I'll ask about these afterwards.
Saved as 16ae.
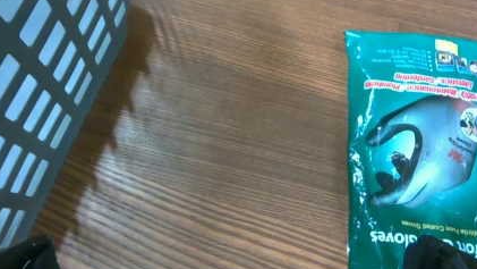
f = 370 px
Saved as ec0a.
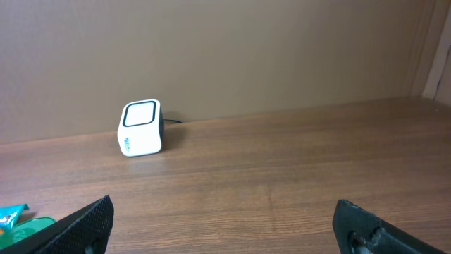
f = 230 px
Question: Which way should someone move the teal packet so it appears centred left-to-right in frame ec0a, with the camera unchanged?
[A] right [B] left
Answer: A

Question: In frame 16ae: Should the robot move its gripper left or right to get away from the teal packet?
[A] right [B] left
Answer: B

